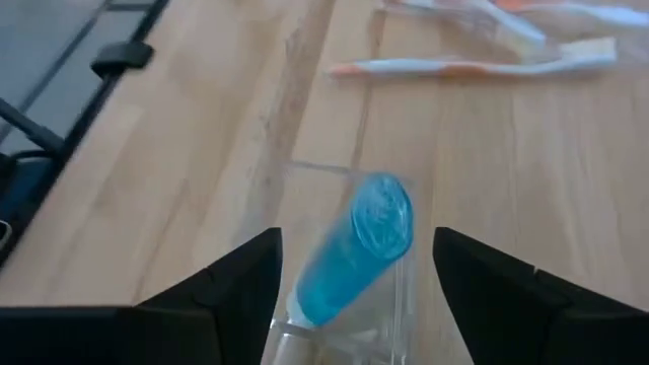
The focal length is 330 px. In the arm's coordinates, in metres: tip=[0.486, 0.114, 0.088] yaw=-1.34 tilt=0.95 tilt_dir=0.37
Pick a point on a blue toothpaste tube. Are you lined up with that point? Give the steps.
Blue toothpaste tube: pixel (367, 248)
Where the gripper would land if lowered vertically: (357, 239)
Error right in the picture ≈ 0.003 m
Error up in the picture ≈ -0.004 m
Picture right, in the arm's axes = (cos(yaw), sin(yaw)) = (cos(-1.34), sin(-1.34)) = (0.229, -0.973)
Picture up, in the arm's axes = (-sin(yaw), cos(yaw)) = (0.973, 0.229)
Move = error right × picture right + error up × picture up = 0.003 × (0.229, -0.973) + (-0.004) × (0.973, 0.229) = (-0.003, -0.004) m
New position = tip + move = (0.486, 0.114) + (-0.003, -0.004) = (0.483, 0.110) m
Distance to move = √((-0.003)² + (-0.004)²) = 0.005 m
Lined up (within 0.02 m)? 0.005 < 0.02, so yes
